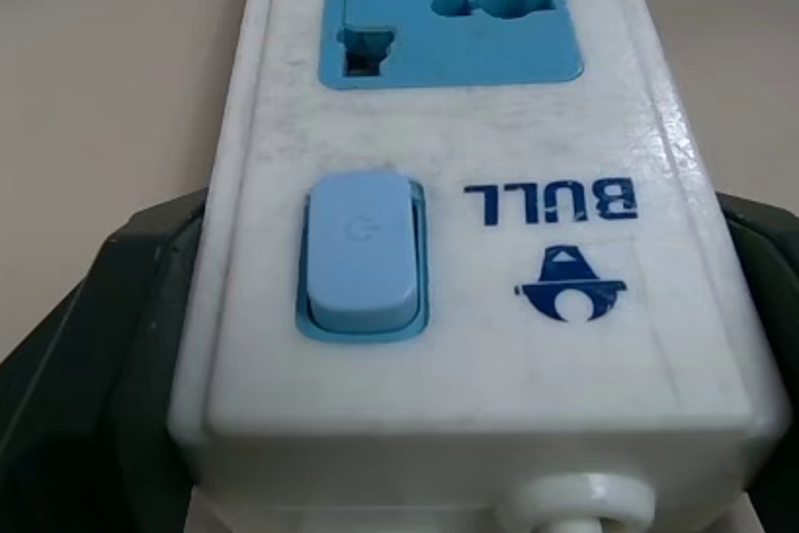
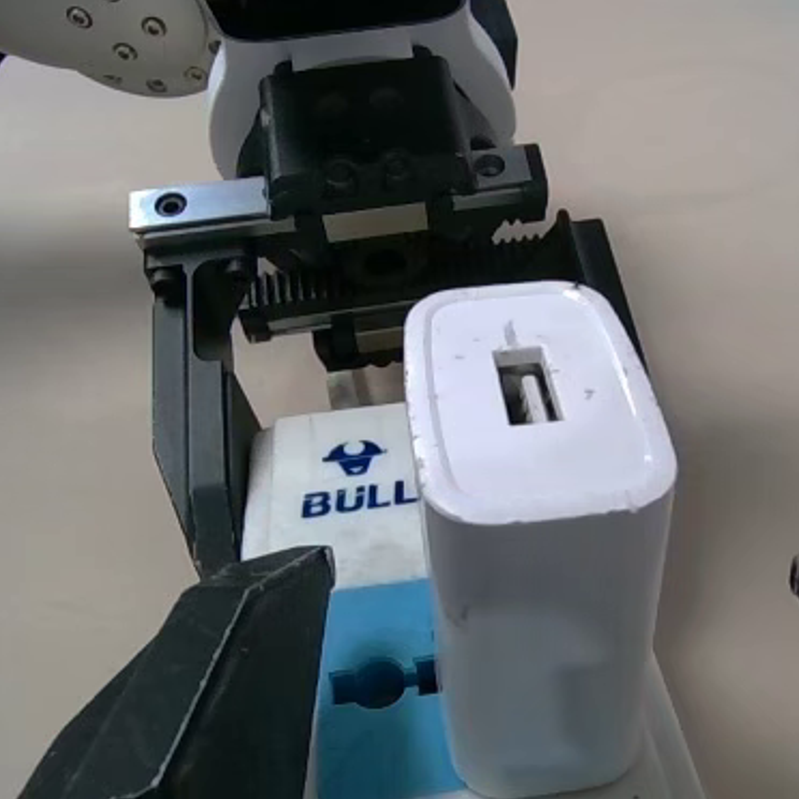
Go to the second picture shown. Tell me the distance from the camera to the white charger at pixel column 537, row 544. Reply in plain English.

Seen from the camera, the white charger at pixel column 537, row 544 lies at a depth of 0.083 metres.

